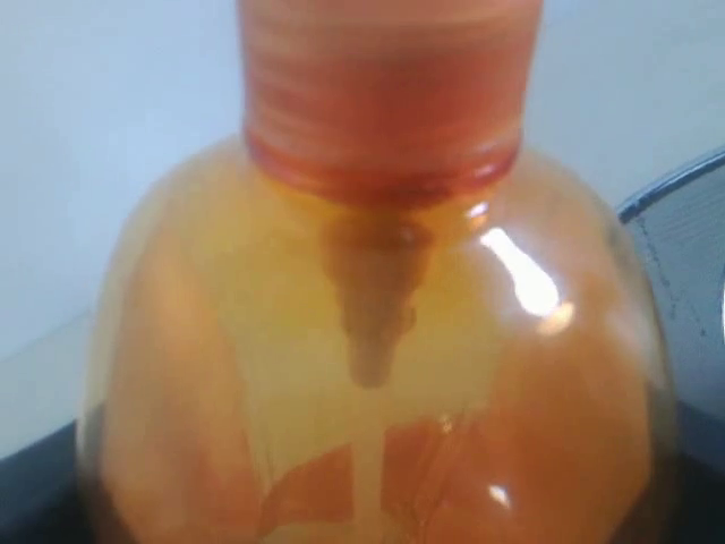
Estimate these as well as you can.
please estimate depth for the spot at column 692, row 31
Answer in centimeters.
44.7 centimeters
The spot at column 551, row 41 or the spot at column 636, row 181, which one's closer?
the spot at column 636, row 181
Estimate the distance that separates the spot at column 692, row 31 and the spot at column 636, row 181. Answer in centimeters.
18.9 centimeters
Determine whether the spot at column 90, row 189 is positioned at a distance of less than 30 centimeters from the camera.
no
